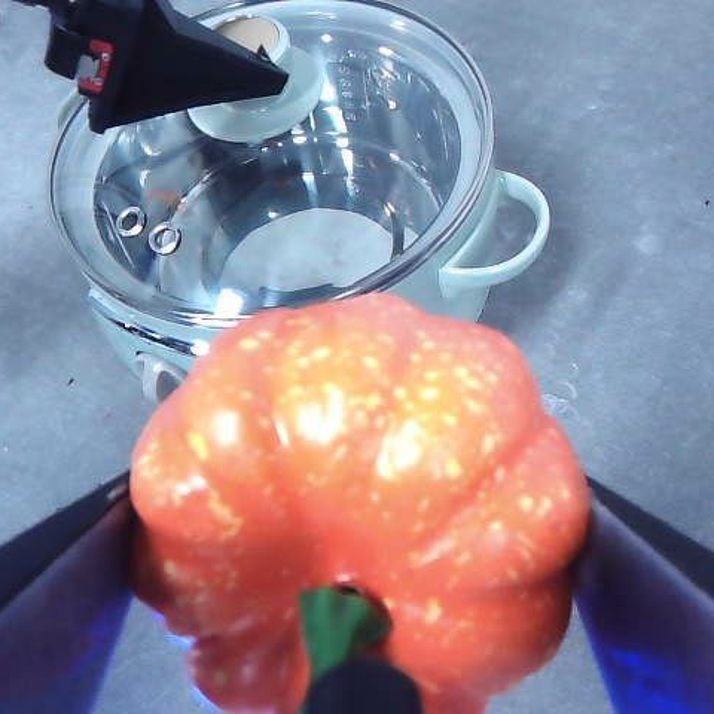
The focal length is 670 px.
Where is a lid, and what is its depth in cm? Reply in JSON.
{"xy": [188, 223], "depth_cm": 47.1}
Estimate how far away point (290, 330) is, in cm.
11.2
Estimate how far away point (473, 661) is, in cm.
10.2
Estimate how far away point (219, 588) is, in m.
0.106
